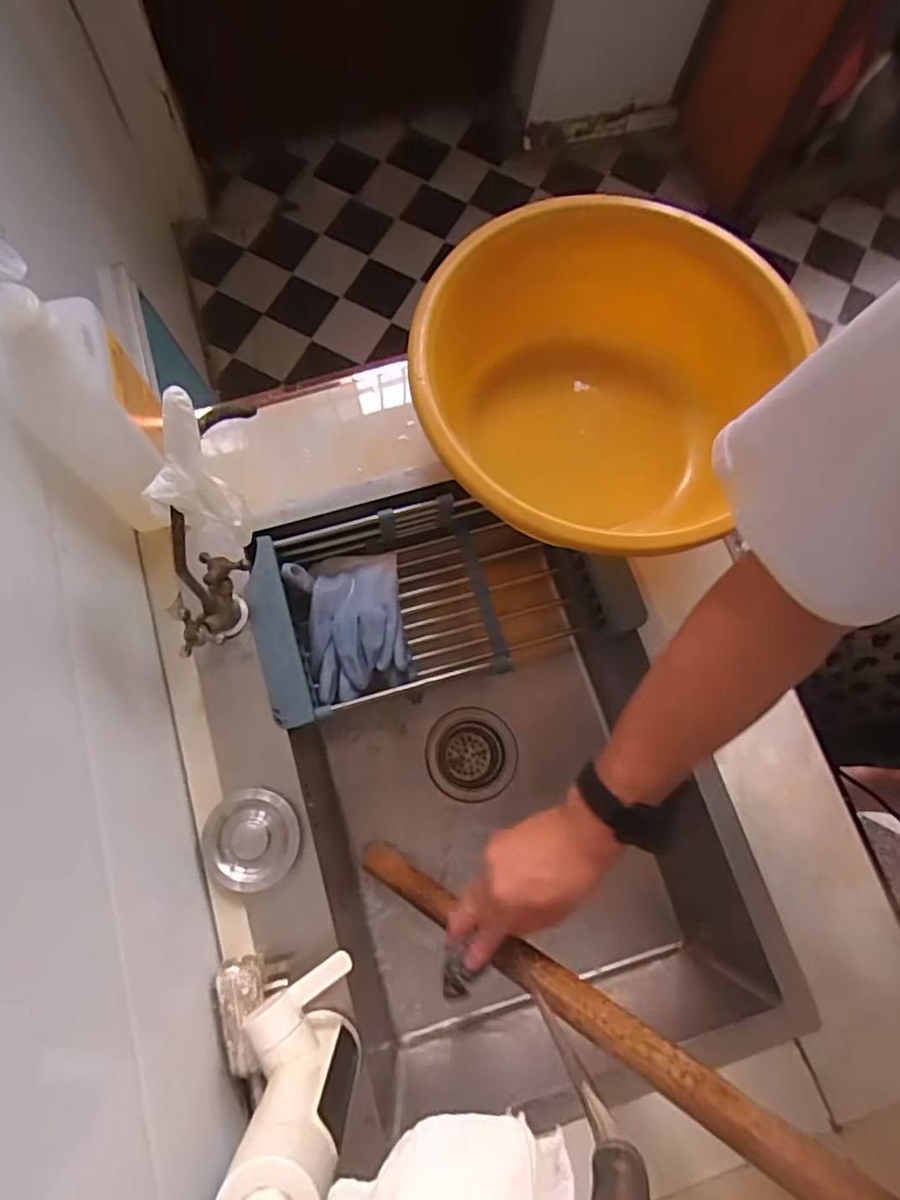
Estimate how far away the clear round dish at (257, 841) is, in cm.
55.8
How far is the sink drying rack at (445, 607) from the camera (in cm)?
65.7
